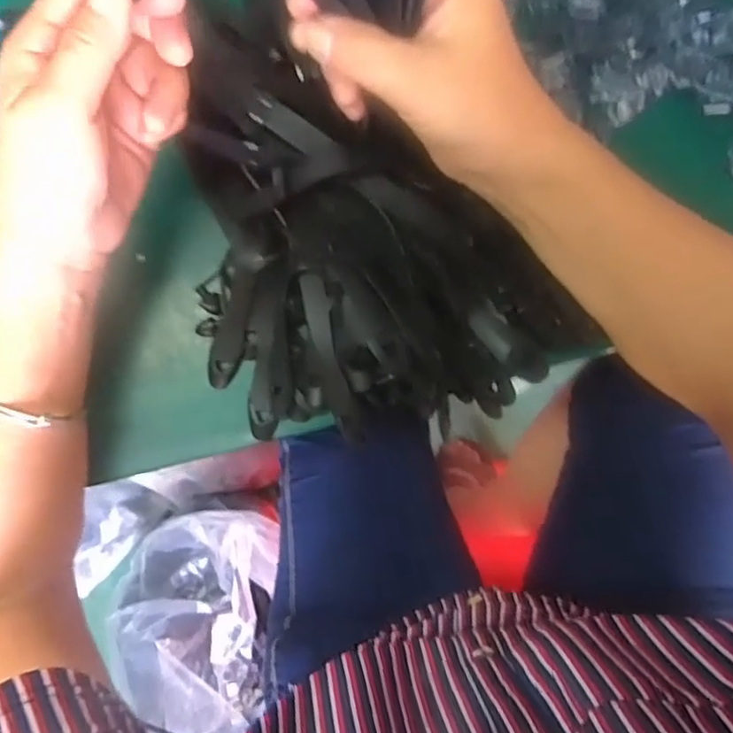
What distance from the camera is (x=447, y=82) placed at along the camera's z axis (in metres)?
0.276

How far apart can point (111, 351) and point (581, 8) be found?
311 mm

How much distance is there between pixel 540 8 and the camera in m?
0.370

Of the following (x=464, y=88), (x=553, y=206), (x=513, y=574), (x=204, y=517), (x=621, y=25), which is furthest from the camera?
(x=204, y=517)

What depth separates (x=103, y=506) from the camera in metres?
0.955

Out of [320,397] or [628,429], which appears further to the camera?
[628,429]

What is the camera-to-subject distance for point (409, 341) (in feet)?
1.052

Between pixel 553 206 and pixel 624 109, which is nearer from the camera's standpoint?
pixel 553 206

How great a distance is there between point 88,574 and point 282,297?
0.853 meters

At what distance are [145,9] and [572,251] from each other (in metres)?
0.216

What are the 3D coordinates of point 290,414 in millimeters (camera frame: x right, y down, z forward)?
(-43, 27, 351)

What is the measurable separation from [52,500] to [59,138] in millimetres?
170

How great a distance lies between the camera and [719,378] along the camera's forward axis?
343mm

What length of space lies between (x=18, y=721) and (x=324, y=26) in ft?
1.010

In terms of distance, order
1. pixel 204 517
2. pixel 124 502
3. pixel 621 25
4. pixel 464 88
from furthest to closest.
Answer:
pixel 124 502, pixel 204 517, pixel 621 25, pixel 464 88

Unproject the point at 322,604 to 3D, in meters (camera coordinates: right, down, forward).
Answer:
(-0.037, 0.189, 0.515)

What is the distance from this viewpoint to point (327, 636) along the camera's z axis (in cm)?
50.8

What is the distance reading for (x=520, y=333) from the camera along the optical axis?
1.093 ft

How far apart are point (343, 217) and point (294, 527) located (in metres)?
0.289

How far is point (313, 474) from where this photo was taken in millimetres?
538

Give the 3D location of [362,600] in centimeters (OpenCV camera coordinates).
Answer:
(-0.6, 18.8, 52.5)

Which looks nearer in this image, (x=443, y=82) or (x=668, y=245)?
(x=443, y=82)

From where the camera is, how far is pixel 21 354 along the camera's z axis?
0.274 metres
